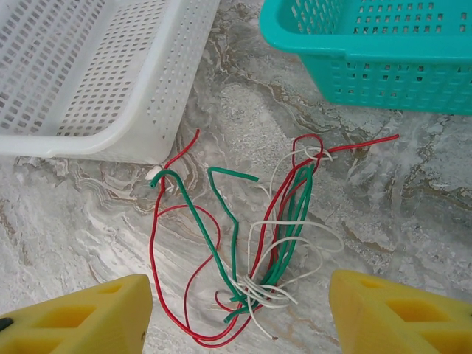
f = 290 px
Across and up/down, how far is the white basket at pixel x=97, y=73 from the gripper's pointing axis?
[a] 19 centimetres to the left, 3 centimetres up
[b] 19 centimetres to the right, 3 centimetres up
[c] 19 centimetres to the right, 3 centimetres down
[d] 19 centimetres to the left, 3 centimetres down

[a]

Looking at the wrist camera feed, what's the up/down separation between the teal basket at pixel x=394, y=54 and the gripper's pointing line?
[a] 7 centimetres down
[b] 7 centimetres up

[b]

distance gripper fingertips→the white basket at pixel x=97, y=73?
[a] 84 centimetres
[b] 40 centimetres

[b]

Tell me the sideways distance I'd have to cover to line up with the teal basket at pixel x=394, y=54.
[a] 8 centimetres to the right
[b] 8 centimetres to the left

[a]

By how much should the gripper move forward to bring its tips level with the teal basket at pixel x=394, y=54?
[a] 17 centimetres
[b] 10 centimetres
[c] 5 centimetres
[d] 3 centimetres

[b]

